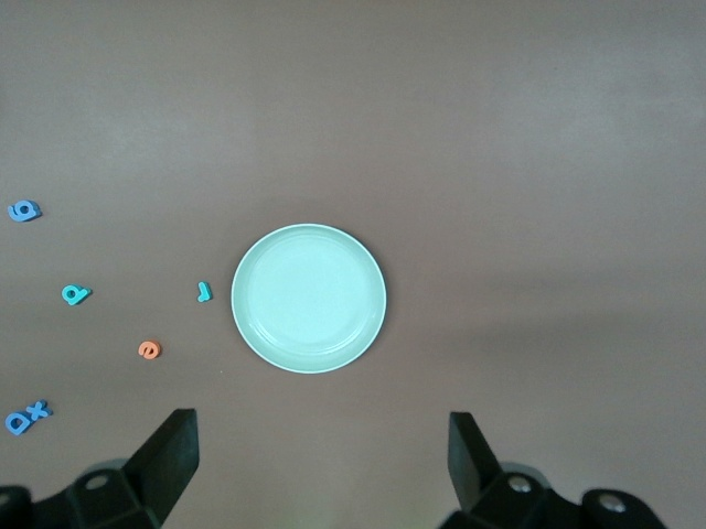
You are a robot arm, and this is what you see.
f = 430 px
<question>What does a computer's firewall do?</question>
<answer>Filters network traffic</answer>
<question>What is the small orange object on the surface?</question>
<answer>A small letter-shaped piece</answer>
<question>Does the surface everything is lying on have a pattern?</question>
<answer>No, it is a plain grey-brown with no printed pattern.</answer>
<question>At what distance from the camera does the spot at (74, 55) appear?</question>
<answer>0.523 m.</answer>
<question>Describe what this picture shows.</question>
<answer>A round mint-green plate lies on a plain grey-brown surface with several small colourful letter-like pieces to its left and two black gripper parts at the bottom edge.</answer>
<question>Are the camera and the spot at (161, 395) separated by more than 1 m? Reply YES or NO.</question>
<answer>NO.</answer>
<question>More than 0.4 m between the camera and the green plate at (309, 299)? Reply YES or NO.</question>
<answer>YES.</answer>
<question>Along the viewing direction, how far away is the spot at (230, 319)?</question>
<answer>0.580 m.</answer>
